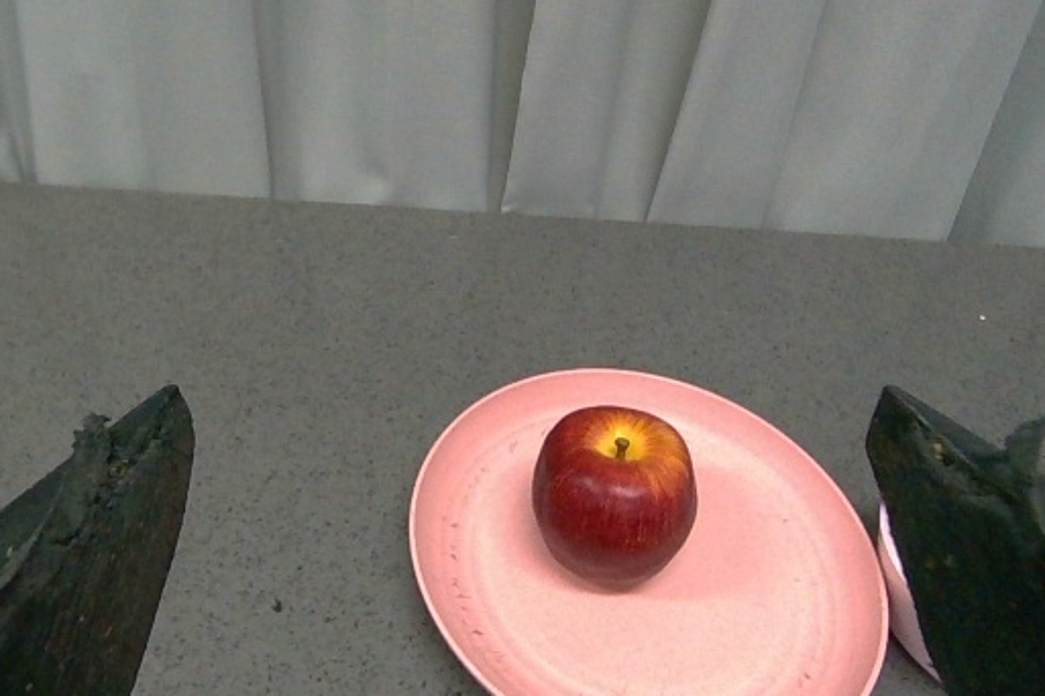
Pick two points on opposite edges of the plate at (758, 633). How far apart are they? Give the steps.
True size: about 22.5 cm
Opposite edges: (412, 555), (872, 555)
Apparent size = 872 - 412 = 460 px
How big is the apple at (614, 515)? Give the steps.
True size: about 8.4 cm
Opposite edges: (614, 406), (614, 587)
Apparent size = 587 - 406 = 181 px
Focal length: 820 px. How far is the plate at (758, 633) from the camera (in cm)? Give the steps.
Distance = focal length * true size / apparent size = 820 * 22.5 / 460 = 40.1 cm
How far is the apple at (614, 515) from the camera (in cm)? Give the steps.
Distance = focal length * true size / apparent size = 820 * 8.4 / 181 = 38.1 cm
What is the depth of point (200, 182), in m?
0.705
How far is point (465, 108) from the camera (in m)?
0.653
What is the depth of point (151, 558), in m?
0.087
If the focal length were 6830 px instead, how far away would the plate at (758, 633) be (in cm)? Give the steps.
Distance = focal length * true size / apparent size = 6830 * 22.5 / 460 = 334.1 cm
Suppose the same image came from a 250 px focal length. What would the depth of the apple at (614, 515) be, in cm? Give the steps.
Distance = focal length * true size / apparent size = 250 * 8.4 / 181 = 11.6 cm
